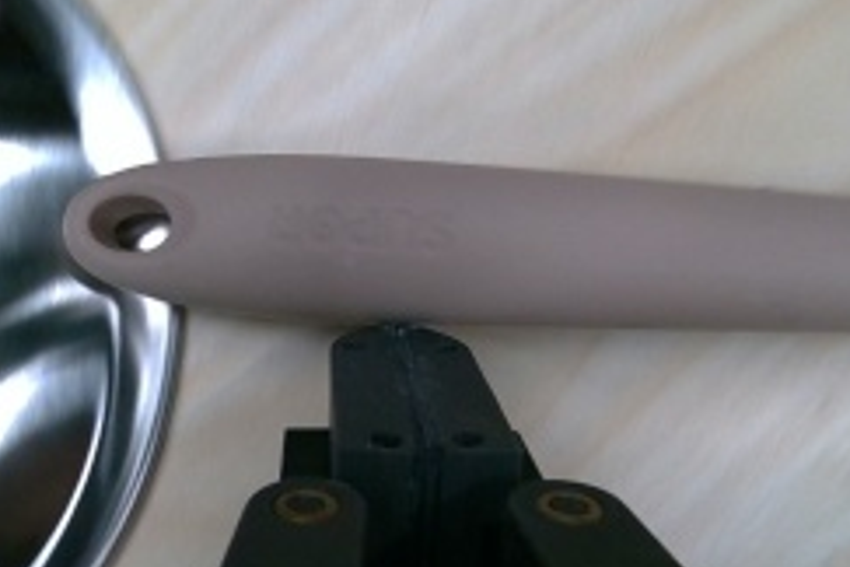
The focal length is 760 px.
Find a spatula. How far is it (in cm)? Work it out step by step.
Location: (582, 246)
Opposite edges: (572, 324), (575, 177)
Size in the image = √((575 - 572)² + (324 - 177)²) = 147 px
Real size ≈ 1.9 cm
Depth = focal length × real size / size in the image = 760 × 1.9 / 147 = 9.8 cm
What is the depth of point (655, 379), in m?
0.109
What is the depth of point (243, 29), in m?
0.116
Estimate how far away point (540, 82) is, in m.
0.111
